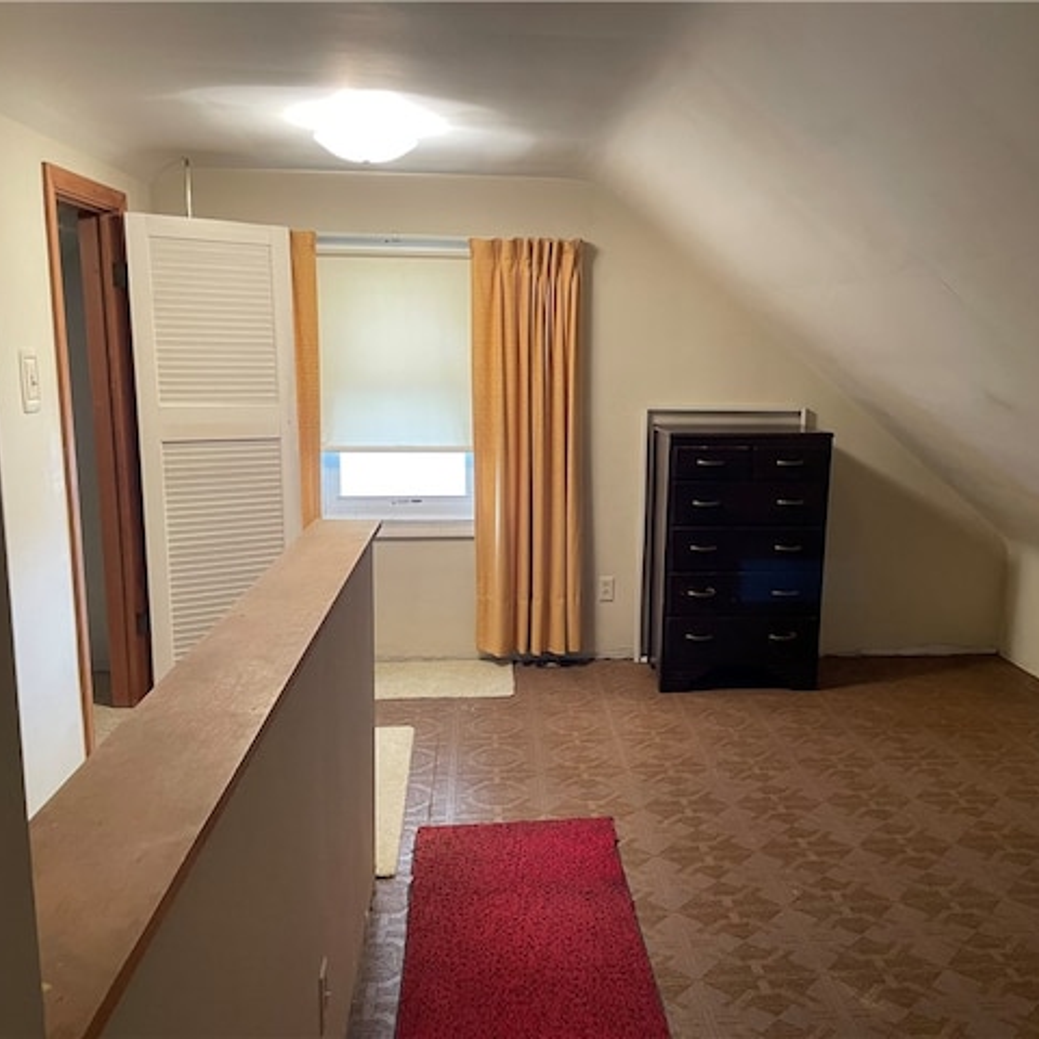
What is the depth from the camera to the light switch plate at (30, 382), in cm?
270.9
